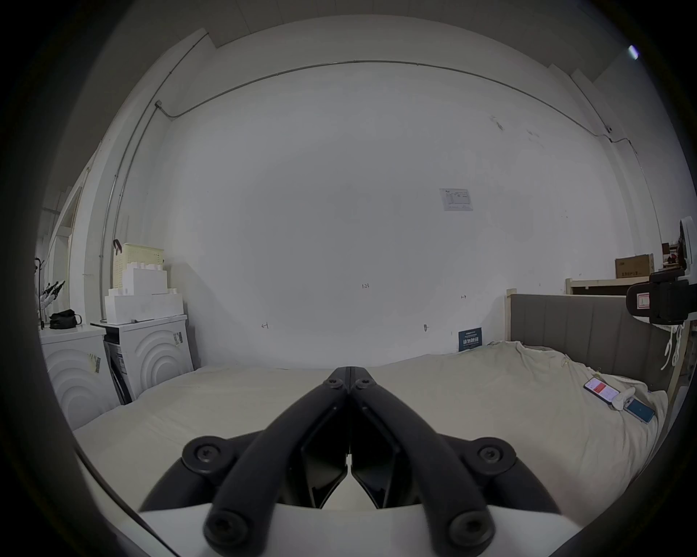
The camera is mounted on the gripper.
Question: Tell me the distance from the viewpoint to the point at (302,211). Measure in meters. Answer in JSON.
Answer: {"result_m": 1.222}

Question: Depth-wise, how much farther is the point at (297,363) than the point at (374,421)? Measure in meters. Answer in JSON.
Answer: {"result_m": 1.109}

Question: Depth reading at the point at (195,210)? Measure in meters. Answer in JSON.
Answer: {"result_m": 1.272}

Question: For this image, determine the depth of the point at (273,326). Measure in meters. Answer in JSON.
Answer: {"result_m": 1.197}

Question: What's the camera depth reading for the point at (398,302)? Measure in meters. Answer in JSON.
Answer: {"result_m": 1.172}

